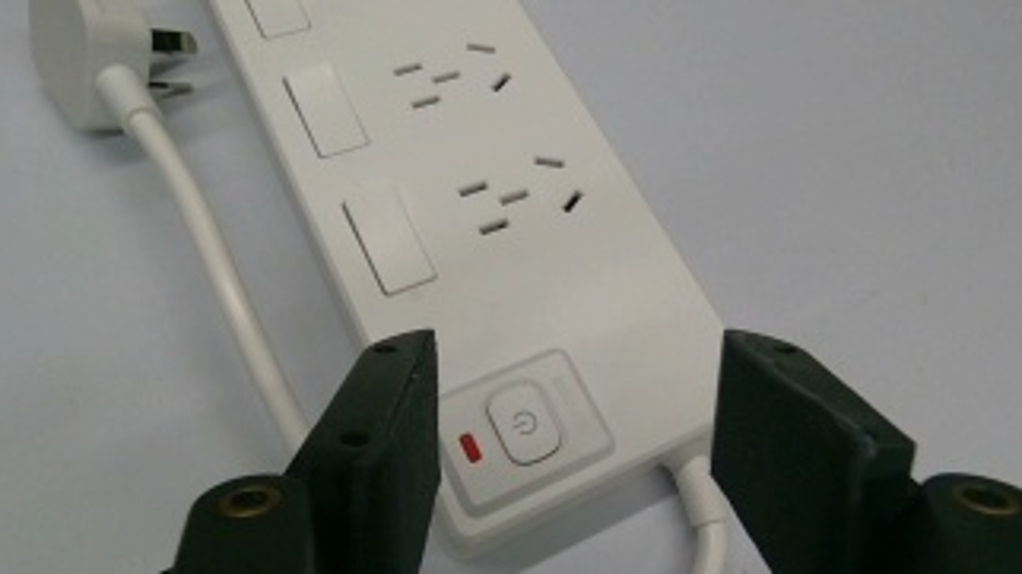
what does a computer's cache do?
it keeps recently or often used data somewhere quick to reach, so the computer can get at it faster.

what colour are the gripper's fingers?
they're a very dark, blackish green.

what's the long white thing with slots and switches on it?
it's a power strip.

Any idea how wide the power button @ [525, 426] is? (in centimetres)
1.4 cm

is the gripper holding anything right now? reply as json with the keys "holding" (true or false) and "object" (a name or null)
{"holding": false, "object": null}

